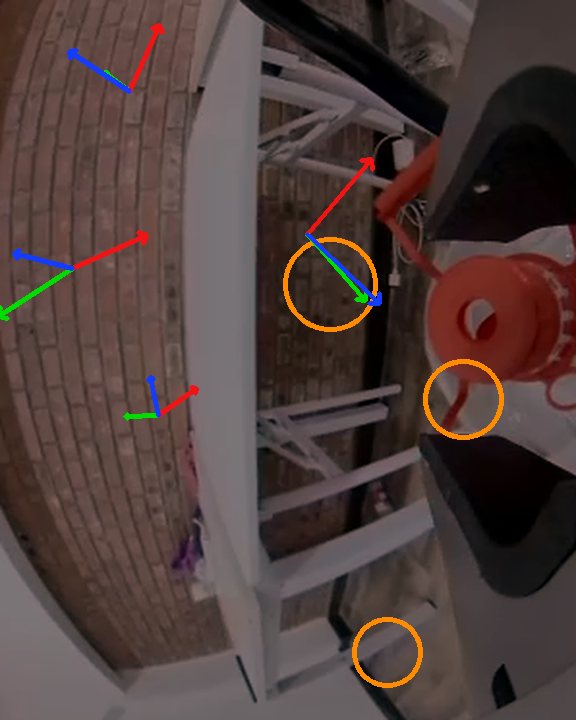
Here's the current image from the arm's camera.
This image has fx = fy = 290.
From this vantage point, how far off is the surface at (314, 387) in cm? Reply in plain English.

105.7 cm.

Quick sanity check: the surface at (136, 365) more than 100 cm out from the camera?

no

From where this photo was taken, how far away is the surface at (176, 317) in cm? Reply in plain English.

Its depth is about 79.8 cm.

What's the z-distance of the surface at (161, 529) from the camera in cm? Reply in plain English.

Around 96.3 cm.

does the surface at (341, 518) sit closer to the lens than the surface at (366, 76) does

no

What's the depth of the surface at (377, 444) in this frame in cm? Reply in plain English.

Estimated at 123.4 cm.

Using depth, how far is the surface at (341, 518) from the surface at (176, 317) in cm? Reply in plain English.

That's roughly 120.0 cm.

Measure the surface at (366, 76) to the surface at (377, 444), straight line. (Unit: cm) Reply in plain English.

My estimate is 127.6 cm.

